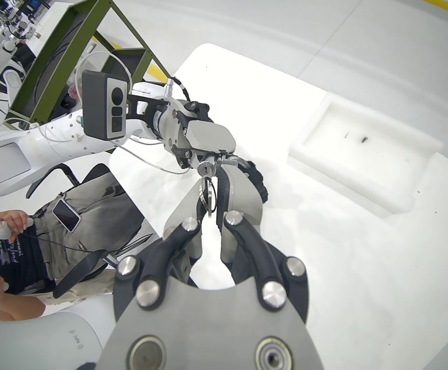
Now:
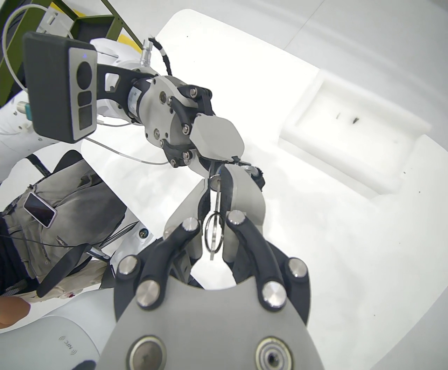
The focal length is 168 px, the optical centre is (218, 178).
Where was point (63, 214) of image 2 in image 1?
[87, 221]
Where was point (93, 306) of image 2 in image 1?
[104, 307]
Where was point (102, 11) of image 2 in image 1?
[135, 44]
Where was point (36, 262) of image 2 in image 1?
[57, 264]
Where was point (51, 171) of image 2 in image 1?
[80, 181]
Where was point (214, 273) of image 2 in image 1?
[221, 287]
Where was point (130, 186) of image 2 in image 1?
[148, 197]
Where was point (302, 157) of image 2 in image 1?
[311, 174]
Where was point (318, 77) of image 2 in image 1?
[325, 100]
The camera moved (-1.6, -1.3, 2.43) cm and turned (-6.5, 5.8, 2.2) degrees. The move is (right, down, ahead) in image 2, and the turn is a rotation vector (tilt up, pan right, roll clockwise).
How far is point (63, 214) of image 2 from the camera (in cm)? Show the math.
In image 1: (87, 221)
Lens distortion: too large to triangulate
Depth ≈ 58.5 cm
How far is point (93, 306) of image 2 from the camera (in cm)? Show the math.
In image 1: (104, 307)
Lens distortion: too large to triangulate
Depth ≈ 34.2 cm
